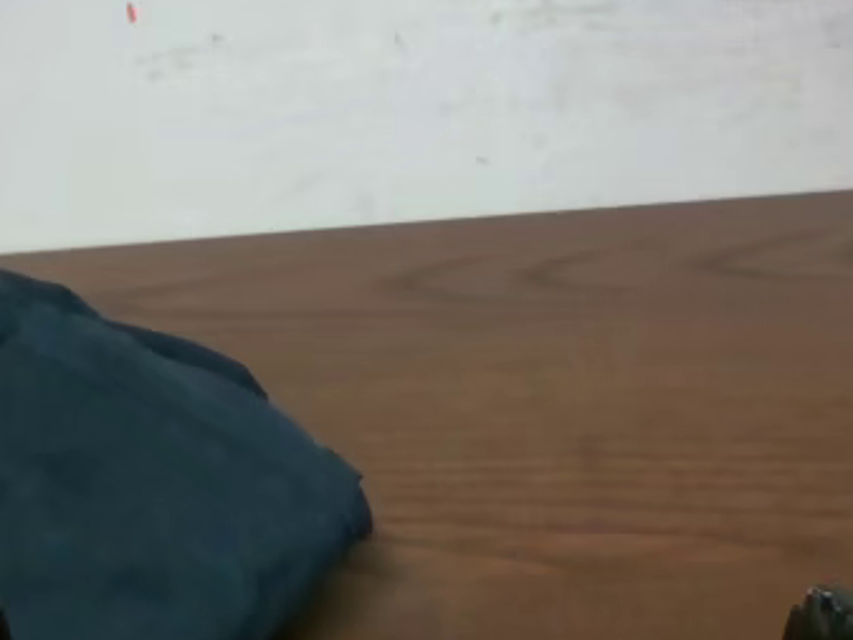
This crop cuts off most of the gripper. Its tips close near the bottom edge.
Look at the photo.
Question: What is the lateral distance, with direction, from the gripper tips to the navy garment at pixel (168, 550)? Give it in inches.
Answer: Maybe 2.6 in left.

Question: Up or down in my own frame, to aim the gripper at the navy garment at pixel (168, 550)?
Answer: The gripper should go down.

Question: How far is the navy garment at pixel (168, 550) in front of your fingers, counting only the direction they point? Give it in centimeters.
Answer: 11.7 cm in the pointing direction.

